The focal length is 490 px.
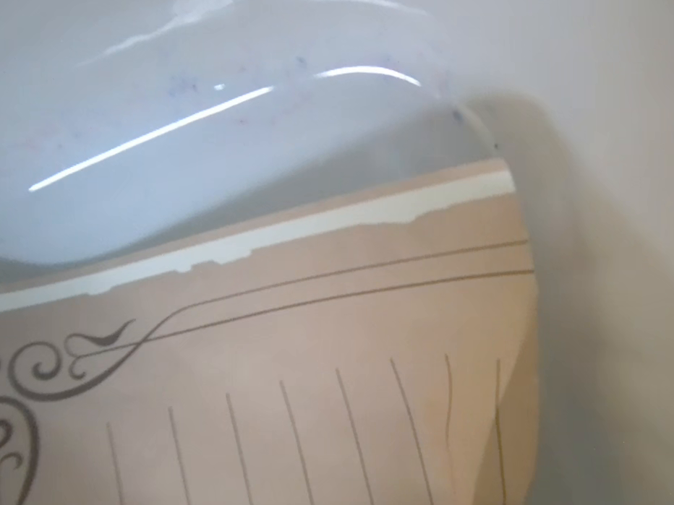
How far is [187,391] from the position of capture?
0.111m

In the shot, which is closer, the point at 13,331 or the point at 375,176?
the point at 375,176

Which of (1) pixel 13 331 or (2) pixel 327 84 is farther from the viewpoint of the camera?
(1) pixel 13 331

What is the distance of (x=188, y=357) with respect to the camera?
111 millimetres

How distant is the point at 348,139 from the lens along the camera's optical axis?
0.100 meters

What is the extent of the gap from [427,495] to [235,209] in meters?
0.068

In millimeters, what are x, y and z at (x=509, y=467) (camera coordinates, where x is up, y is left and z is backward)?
(-42, -36, -95)

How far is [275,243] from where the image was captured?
106mm

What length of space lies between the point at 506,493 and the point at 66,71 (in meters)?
0.117

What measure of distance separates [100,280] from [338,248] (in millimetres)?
49

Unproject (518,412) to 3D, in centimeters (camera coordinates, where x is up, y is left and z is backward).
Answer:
(-3.2, -3.8, -9.5)

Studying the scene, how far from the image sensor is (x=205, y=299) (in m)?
0.110

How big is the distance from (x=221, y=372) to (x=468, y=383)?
0.167ft

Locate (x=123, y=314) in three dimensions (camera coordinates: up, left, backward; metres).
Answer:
(-0.012, 0.041, -0.115)

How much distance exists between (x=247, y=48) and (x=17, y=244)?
0.198 ft

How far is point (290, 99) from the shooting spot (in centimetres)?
10.3

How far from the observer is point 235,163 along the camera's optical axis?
107 mm

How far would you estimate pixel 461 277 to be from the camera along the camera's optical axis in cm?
9.7

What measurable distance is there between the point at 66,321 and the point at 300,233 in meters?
0.051

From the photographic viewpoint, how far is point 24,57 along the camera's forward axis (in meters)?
0.115
